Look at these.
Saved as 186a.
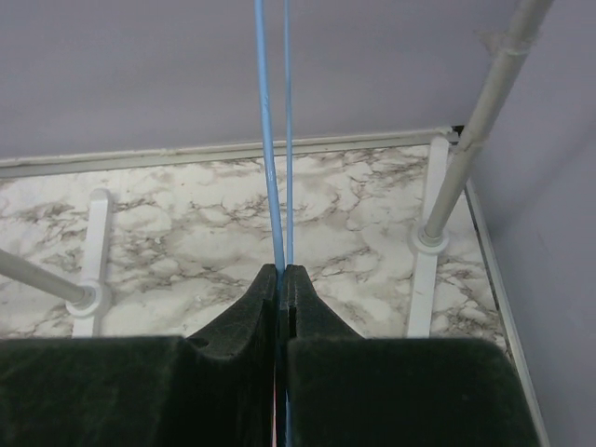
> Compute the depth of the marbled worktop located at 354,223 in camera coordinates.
about 0.595 m
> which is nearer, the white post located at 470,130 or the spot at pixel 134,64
the white post located at 470,130
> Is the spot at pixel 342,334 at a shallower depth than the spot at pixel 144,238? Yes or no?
yes
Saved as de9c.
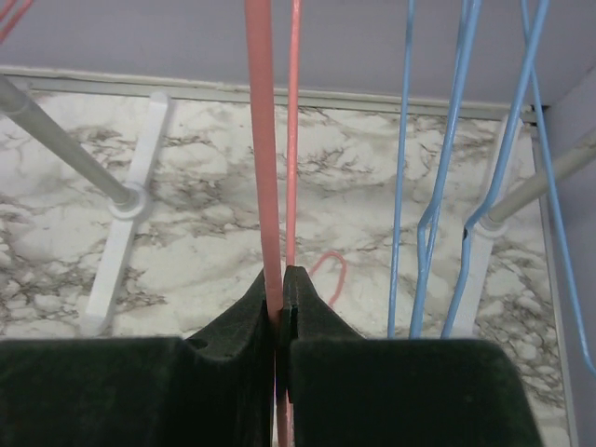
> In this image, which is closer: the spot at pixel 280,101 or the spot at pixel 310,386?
the spot at pixel 310,386
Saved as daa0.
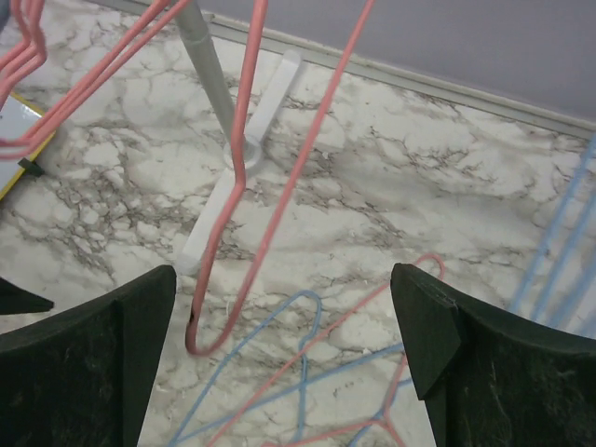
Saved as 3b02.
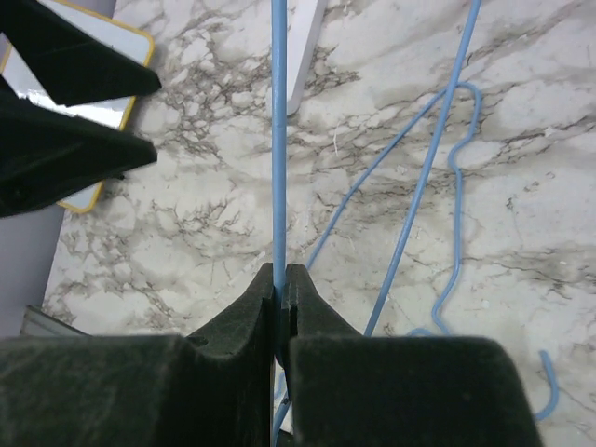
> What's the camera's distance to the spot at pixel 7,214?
about 0.190 m
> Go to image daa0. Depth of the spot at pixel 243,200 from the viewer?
about 0.534 m
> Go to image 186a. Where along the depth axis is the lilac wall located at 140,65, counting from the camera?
about 0.507 m
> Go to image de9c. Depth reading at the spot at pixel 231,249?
about 0.534 m
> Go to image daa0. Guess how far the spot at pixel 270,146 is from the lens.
about 0.552 m
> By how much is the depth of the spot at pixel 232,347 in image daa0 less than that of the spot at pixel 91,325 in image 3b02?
0.076 m
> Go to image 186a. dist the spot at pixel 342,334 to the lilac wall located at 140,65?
about 0.547 m
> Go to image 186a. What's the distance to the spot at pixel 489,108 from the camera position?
about 0.301 m
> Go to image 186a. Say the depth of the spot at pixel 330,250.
about 0.577 m
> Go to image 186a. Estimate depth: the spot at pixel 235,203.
about 0.618 m
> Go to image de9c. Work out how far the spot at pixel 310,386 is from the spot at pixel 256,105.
about 0.056 m
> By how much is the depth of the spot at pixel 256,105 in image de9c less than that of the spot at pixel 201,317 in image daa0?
0.425 m
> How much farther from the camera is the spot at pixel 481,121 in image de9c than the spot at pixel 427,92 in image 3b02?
0.254 m
